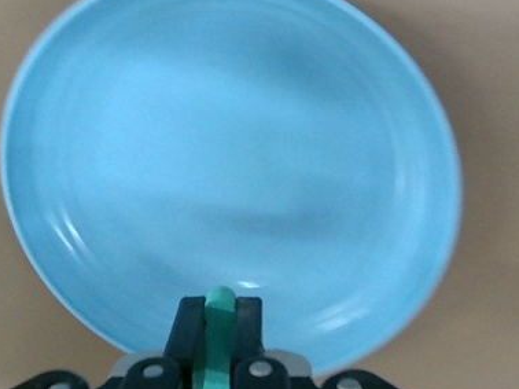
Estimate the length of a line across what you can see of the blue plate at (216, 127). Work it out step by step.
Real span ≈ 19.2 cm
Edge pixels: (2, 137), (459, 188)
Apparent span = sqrt((459 - 2)^2 + (188 - 137)^2) = 460 px
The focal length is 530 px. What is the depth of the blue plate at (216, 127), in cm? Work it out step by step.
Distance from the camera = focal length * real span / apparent span = 530 * 19.2 / 460 = 22.1 cm
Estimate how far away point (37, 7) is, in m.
0.23
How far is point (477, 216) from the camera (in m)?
0.24
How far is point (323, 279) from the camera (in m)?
0.26
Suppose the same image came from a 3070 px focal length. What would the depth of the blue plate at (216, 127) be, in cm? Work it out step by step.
Distance from the camera = focal length * real span / apparent span = 3070 * 19.2 / 460 = 128.1 cm
